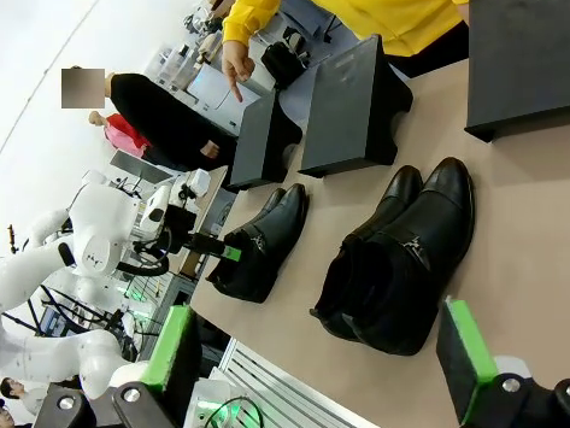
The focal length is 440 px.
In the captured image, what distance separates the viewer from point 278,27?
430.3 centimetres

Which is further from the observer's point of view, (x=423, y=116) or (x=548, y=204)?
(x=423, y=116)

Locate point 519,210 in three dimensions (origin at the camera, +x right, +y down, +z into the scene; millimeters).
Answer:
(279, -2, 468)

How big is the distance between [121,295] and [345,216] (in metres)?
1.888

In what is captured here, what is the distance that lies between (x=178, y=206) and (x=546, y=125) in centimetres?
65.7

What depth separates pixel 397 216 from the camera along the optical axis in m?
0.581

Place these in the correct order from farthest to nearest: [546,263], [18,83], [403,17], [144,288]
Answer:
[18,83], [144,288], [403,17], [546,263]

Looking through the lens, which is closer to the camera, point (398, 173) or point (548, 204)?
point (548, 204)

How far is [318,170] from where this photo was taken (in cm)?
86.3

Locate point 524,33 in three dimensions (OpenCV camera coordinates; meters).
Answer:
(0.300, -0.225, 0.457)

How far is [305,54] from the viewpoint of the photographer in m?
4.415

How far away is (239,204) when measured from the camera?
1293 mm

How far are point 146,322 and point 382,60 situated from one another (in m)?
1.792

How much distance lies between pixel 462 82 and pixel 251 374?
84.0 centimetres

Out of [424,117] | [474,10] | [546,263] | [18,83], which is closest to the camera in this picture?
[546,263]

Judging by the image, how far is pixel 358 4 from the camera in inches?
32.26

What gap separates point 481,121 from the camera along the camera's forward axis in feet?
1.651

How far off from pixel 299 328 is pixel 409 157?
0.350m

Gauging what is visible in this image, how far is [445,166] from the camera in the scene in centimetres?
56.2

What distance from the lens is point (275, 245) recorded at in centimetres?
88.6

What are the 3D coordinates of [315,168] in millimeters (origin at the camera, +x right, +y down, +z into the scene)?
(58, -89, 845)

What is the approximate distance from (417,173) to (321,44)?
3996mm
